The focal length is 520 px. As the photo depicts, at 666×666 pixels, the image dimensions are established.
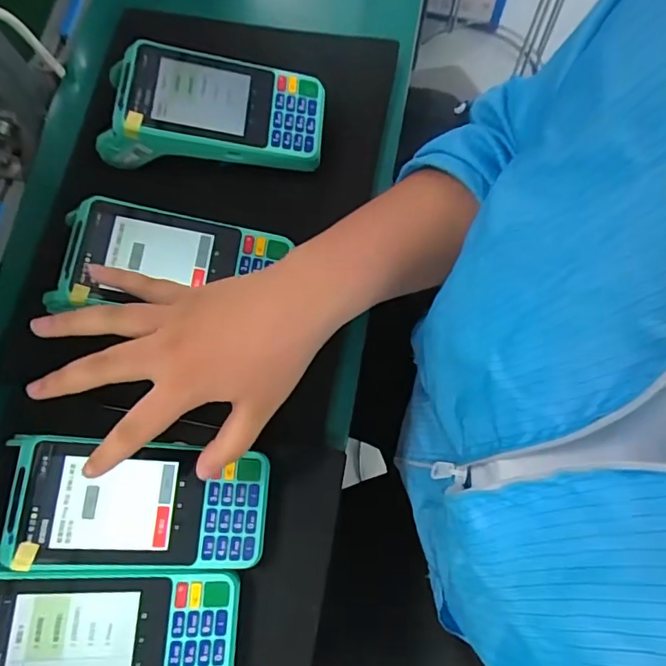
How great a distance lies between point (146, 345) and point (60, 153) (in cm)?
29.7

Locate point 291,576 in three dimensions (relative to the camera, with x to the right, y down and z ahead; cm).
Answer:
(-2.7, 16.0, 34.0)

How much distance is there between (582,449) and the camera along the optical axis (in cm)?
19.6

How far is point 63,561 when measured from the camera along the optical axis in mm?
299

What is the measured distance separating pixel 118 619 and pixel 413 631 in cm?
35.8

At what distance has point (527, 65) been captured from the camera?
4.286 feet

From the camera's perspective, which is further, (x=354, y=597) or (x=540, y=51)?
(x=540, y=51)

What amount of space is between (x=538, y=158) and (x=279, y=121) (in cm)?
22.2

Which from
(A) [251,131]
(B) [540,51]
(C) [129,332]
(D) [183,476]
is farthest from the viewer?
(B) [540,51]

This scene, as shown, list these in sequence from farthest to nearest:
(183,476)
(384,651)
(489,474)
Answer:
(384,651) → (183,476) → (489,474)

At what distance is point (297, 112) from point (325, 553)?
1.065 feet

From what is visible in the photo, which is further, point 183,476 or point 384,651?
point 384,651

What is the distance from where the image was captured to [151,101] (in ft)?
1.23

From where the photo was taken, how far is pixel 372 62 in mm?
462

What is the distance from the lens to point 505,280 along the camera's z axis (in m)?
0.25

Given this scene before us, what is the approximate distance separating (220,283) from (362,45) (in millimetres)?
286

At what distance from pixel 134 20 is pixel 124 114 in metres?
0.16

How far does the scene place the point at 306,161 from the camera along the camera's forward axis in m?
0.40

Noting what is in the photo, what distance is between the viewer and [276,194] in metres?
0.52

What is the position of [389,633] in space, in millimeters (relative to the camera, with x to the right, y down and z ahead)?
(60, 320, 552)

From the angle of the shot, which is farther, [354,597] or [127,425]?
[354,597]

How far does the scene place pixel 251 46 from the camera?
1.536 feet

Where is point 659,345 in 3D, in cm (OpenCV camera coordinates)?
(11.2, 0.4, 17.7)
